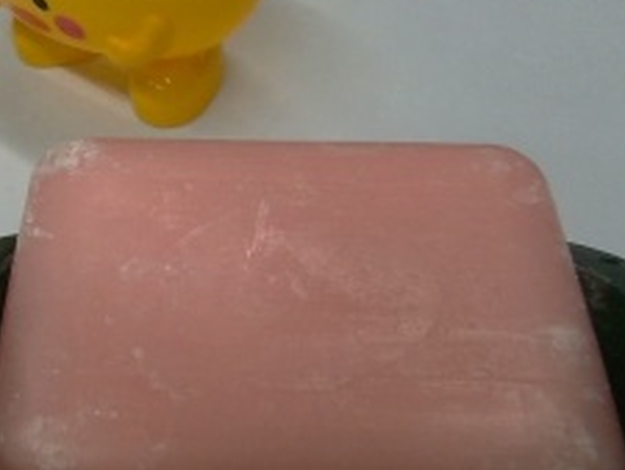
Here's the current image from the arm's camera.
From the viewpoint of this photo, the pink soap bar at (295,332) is 72 millimetres away.
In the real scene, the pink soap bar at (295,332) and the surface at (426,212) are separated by 25 millimetres, point to point.
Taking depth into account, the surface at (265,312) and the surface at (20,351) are 30 millimetres apart.
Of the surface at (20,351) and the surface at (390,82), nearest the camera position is the surface at (20,351).
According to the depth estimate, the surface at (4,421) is 63 millimetres from the camera.
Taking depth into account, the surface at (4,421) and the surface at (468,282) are 58 millimetres apart.
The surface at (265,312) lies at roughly 73 millimetres from the camera.
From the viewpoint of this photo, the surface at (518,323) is 77 millimetres away.
